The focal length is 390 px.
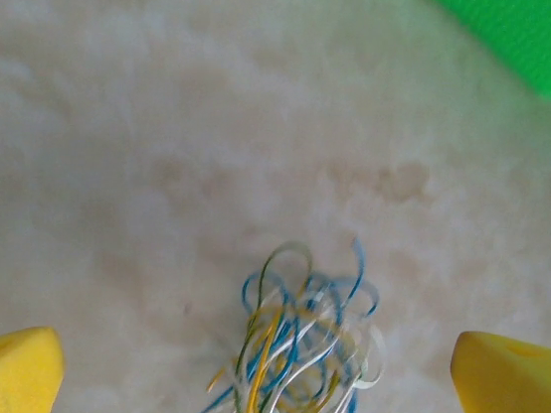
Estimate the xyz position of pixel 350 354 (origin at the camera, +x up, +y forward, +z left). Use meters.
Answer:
(-0.075, 0.200, -0.038)

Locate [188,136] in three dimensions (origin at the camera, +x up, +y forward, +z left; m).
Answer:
(0.036, 0.196, 0.044)

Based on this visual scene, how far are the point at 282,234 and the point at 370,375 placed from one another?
0.095 meters

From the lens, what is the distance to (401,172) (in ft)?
0.824

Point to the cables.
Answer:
[290,363]

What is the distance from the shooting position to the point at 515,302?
0.915 ft

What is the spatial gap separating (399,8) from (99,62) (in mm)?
201

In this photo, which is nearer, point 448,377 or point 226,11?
point 226,11

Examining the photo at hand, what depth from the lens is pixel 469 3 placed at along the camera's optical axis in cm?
27.0

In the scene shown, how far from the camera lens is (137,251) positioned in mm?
179

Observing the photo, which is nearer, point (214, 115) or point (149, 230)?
point (149, 230)

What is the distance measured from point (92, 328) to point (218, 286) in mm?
60

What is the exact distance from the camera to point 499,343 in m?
0.085

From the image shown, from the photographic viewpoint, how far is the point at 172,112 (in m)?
0.194

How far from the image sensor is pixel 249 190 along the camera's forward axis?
20.6 centimetres

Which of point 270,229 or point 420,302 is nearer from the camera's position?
point 270,229

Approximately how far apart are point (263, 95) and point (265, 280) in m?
0.101

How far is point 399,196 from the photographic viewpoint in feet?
0.814
